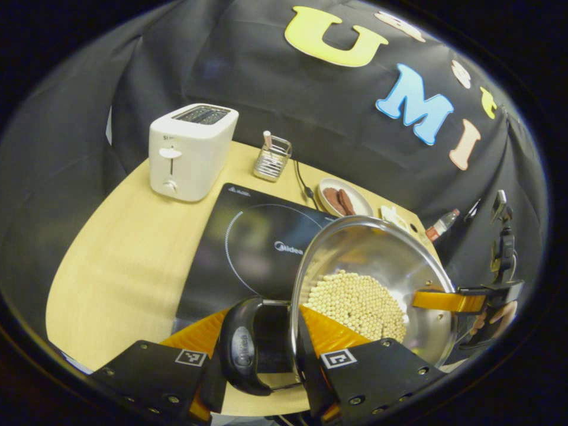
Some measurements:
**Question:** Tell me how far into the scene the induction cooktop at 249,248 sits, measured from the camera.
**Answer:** approximately 28.1 cm

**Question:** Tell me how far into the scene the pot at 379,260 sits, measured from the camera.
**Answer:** approximately 24.5 cm

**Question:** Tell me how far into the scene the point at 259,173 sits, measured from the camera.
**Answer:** approximately 50.8 cm

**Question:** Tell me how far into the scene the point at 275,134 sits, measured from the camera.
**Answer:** approximately 63.1 cm

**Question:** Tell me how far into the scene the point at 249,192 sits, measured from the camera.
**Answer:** approximately 37.7 cm

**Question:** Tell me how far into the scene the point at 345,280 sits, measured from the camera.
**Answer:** approximately 22.2 cm

